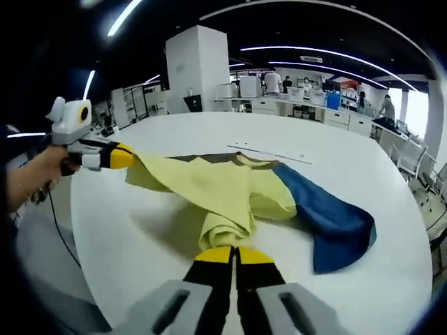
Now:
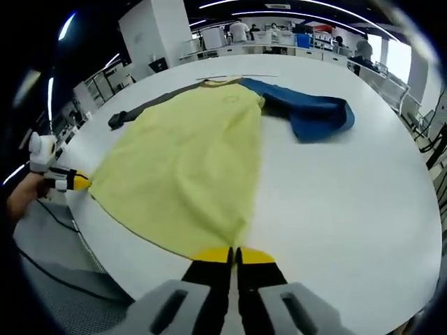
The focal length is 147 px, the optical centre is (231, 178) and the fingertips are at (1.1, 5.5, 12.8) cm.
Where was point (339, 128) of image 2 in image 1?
[359, 256]
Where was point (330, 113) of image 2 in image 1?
[354, 236]
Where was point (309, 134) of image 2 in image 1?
[329, 262]
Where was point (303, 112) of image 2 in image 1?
[330, 235]
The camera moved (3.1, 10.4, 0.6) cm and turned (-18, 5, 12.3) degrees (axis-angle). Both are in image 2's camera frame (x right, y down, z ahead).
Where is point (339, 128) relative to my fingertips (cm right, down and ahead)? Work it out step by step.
Same point in image 1: (359, 256)
Lens distortion: too large to triangulate
Depth by eye ≈ 17.2 cm
Right of the camera ≈ 16.6 cm
Down from the camera ≈ -7.8 cm
Offset = (right, down, depth) - fingertips = (16.6, -7.8, 17.2) - (1.1, 5.5, 12.8) = (15.5, -13.3, 4.4) cm
Between the fingers? no
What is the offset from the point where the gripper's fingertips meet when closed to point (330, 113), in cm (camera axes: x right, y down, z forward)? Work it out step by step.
Same point in image 1: (354, 236)
Lens distortion: too large to triangulate
Depth by eye ≈ 19.1 cm
Right of the camera ≈ 16.7 cm
Down from the camera ≈ -11.1 cm
Offset = (right, down, depth) - fingertips = (16.7, -11.1, 19.1) - (1.1, 5.5, 12.8) = (15.6, -16.6, 6.3) cm
Between the fingers? no
